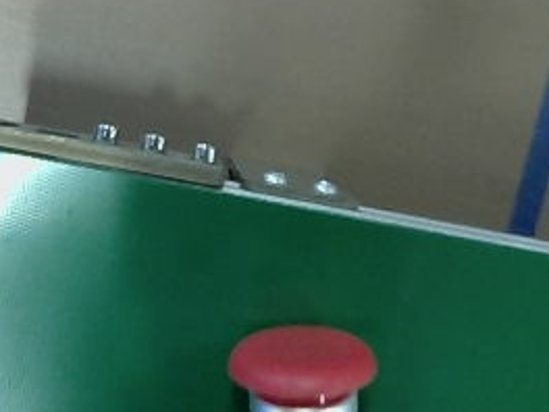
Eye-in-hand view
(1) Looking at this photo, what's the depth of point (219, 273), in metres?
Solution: 0.275 metres.
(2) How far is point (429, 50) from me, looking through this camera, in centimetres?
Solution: 34.0 centimetres.
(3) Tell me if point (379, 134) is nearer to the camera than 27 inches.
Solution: Yes.
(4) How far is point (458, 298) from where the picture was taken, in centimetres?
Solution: 28.3 centimetres.
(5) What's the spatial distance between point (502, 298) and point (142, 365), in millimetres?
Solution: 105 millimetres.
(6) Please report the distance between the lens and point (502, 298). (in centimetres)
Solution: 28.4 centimetres.
